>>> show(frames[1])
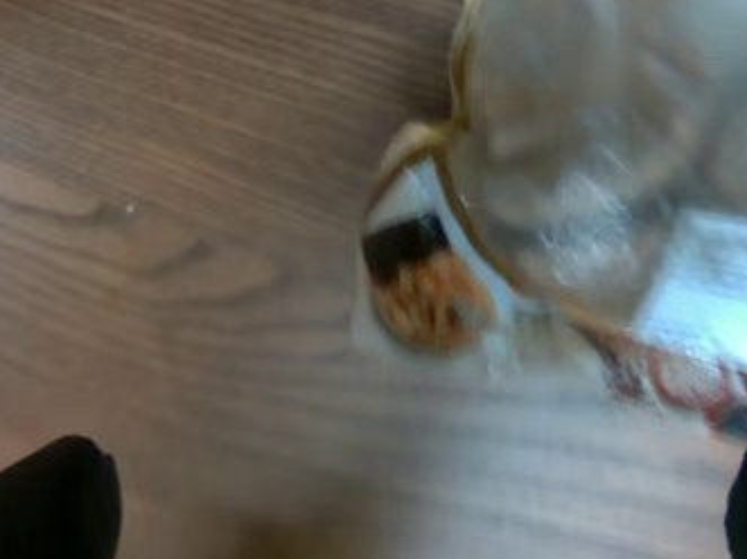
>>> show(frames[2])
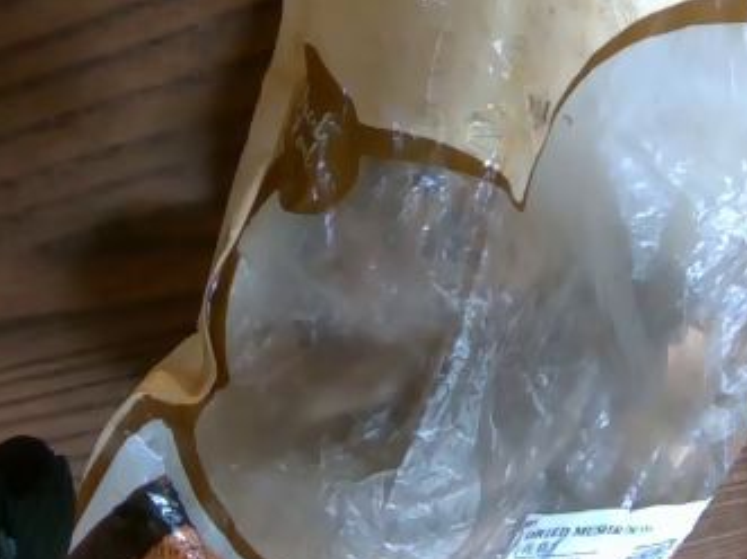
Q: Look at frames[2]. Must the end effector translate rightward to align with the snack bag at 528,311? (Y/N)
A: Y
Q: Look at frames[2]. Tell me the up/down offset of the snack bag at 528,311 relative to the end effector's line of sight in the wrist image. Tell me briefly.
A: Estimate: 11 millimetres up.
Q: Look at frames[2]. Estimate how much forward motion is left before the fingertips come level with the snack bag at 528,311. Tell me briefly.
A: The snack bag at 528,311: 23 millimetres.
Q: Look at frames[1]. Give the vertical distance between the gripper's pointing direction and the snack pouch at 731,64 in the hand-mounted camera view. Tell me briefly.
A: Just 29 millimetres up.
